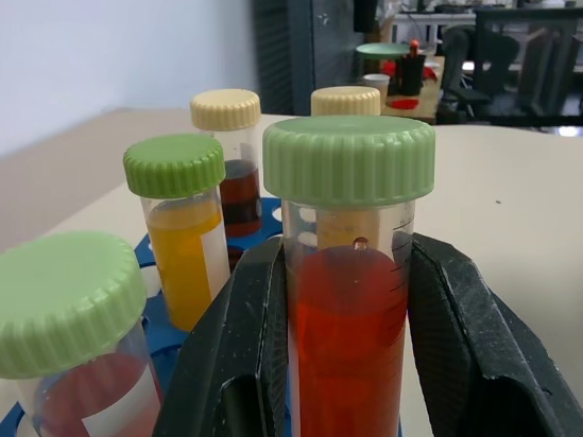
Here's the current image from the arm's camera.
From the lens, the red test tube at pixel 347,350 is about 3.3 in away.
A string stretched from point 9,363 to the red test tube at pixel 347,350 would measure 2.6 in.
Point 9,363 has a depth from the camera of 3.2 in.
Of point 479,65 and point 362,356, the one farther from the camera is point 479,65.
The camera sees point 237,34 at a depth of 39.4 in.
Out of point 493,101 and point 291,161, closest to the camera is point 291,161.
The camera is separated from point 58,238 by 4.1 in.
